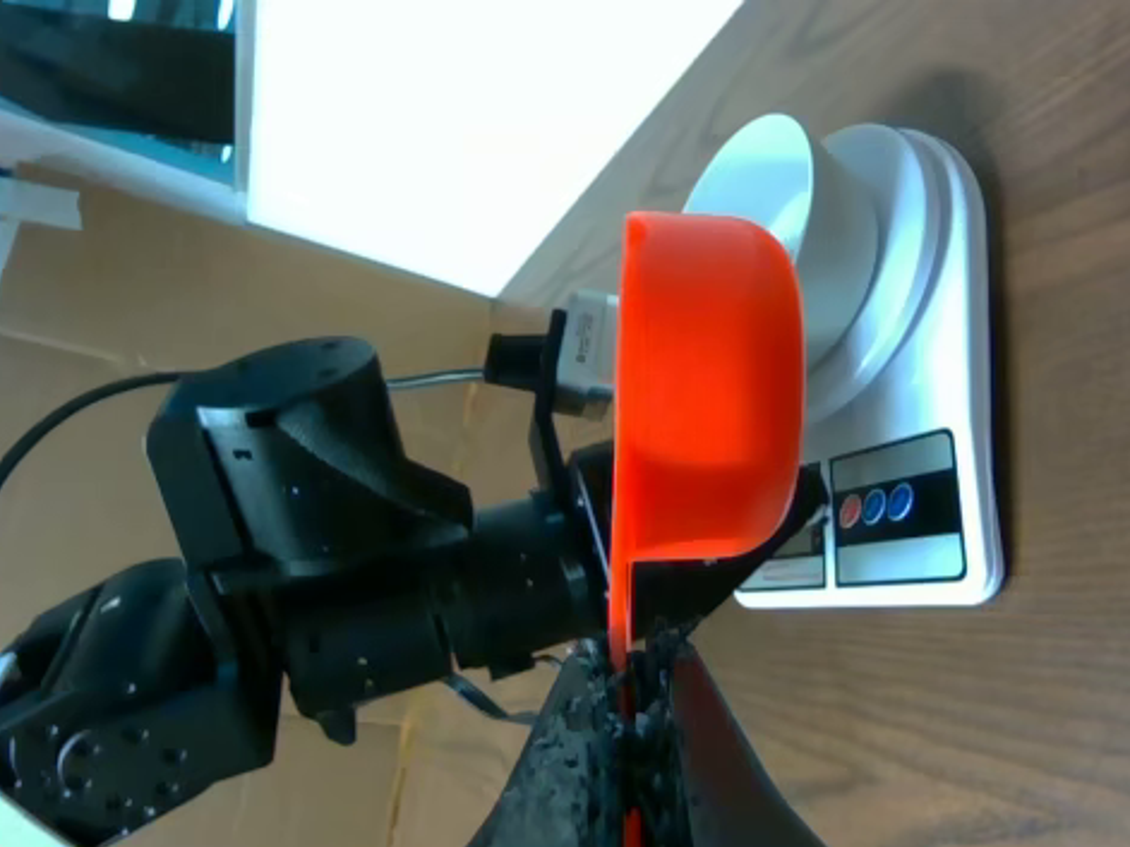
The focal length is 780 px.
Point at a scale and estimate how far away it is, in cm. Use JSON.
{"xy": [900, 548], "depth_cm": 30.0}
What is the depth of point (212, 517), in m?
0.235
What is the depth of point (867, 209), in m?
0.316
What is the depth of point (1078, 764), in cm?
23.5
